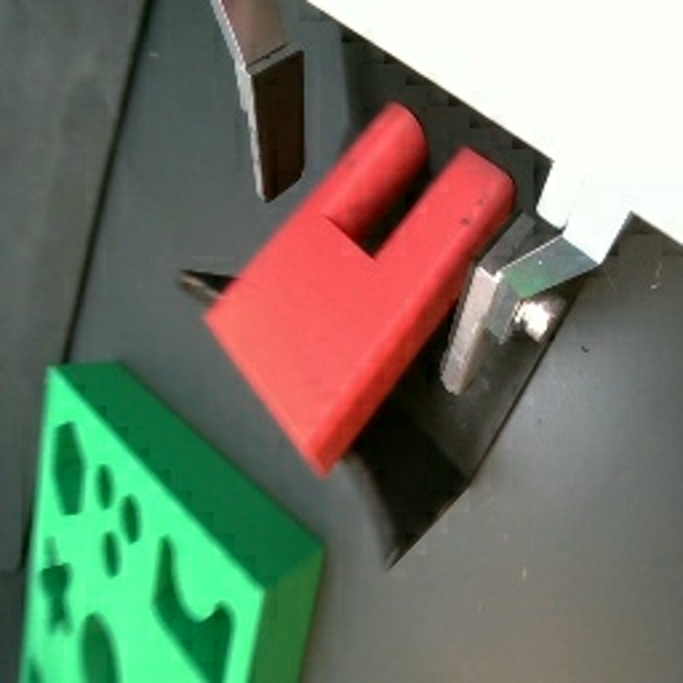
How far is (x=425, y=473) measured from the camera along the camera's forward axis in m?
0.159

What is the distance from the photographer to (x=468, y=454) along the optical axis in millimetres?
175

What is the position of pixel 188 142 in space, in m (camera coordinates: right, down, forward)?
(-0.101, -0.105, 0.289)

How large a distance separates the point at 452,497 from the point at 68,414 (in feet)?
0.877

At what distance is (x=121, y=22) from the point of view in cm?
30.5

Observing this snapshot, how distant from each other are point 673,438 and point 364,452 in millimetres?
106

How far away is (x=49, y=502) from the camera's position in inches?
12.25

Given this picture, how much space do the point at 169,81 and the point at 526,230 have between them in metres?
0.283

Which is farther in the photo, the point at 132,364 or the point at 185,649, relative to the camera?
the point at 132,364

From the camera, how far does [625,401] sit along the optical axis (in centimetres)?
14.9

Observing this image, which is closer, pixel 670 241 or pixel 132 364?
pixel 670 241

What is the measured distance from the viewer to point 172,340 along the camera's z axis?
0.993 feet

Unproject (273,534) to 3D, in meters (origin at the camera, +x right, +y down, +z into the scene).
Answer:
(-0.032, 0.076, 0.221)

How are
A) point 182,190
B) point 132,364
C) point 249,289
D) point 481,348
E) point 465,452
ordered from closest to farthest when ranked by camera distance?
point 481,348
point 249,289
point 465,452
point 182,190
point 132,364

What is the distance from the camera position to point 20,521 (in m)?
0.447

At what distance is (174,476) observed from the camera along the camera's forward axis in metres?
0.239

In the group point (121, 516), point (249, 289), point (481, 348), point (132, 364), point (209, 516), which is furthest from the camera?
point (132, 364)

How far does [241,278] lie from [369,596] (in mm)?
138

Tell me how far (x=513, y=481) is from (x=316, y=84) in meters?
0.179

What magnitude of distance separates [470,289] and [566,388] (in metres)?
0.072

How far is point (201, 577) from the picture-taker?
0.209m

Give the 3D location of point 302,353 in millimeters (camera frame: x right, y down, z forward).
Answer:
(-10, 2, 136)
